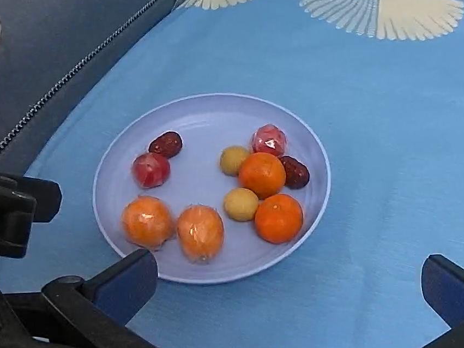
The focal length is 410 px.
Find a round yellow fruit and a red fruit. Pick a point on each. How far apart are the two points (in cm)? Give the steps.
Round yellow fruit: at (240, 204), depth ≈ 31.6 cm
Red fruit: at (152, 169), depth ≈ 32.9 cm
Offset in the image plane ≈ 8.1 cm
Depth offset = 32.9 - 31.6 = 1.3 cm
Straight-line distance = √(offset in the image plane² + depth offset²) = √(8.1² + 1.3²) = 8.2 cm
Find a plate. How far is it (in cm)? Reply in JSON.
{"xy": [210, 123], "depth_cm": 39.1}
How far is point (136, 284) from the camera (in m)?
0.111
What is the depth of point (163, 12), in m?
0.555
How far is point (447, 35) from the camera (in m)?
0.522
